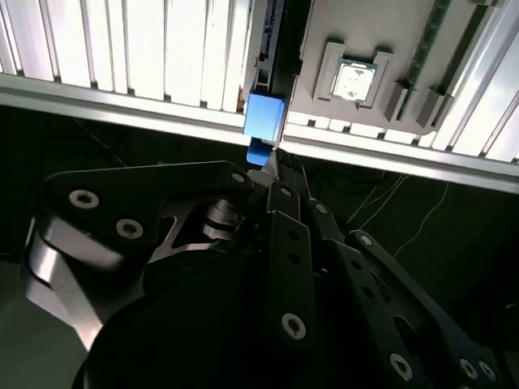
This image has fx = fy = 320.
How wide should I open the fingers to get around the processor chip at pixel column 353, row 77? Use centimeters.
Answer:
The breadth of the processor chip at pixel column 353, row 77 is about 3.5 centimeters.
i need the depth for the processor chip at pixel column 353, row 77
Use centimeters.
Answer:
The z-distance from the camera to the processor chip at pixel column 353, row 77 is 30.5 centimeters.
